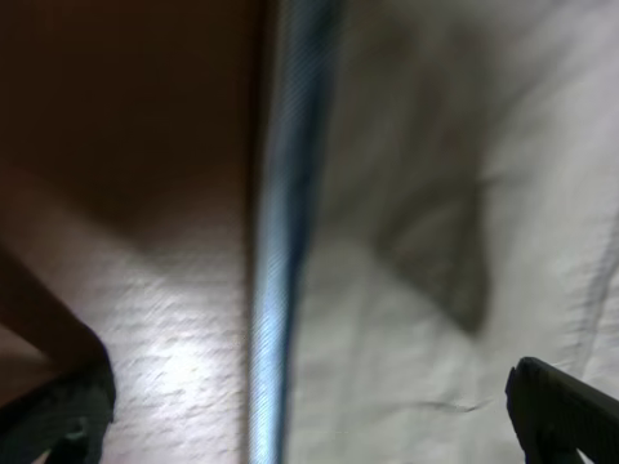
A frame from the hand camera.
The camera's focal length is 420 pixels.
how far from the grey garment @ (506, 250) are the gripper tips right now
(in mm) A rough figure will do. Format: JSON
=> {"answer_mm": 83}
